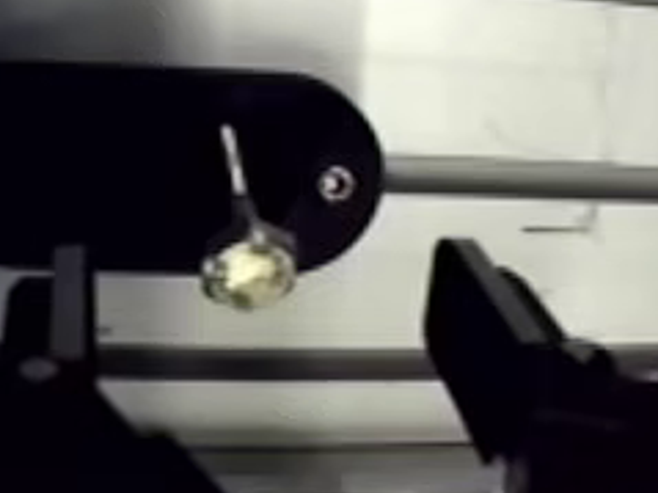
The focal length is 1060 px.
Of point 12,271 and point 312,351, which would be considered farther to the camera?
point 312,351

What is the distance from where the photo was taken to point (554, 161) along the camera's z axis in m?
0.26

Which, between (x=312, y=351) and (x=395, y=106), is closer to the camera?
(x=395, y=106)

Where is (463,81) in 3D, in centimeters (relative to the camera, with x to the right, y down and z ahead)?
(3.2, -3.8, 24.5)

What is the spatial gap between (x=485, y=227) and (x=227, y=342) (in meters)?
0.07

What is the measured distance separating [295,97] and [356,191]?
0.083 ft

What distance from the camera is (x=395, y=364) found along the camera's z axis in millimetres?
272

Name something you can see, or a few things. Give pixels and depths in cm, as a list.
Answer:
- black oval fixture (75, 161): 21.9 cm

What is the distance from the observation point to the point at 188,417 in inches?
10.32

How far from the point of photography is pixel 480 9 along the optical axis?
239mm

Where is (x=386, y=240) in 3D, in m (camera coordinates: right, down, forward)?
(0.014, -0.001, 0.255)

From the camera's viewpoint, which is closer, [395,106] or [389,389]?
[395,106]

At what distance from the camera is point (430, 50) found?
0.788 ft

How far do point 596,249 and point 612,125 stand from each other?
3.3 cm

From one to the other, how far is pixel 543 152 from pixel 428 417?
7.5cm

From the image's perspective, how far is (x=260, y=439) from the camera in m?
0.27

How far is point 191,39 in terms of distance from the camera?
0.742 ft

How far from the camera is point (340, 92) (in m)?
0.24
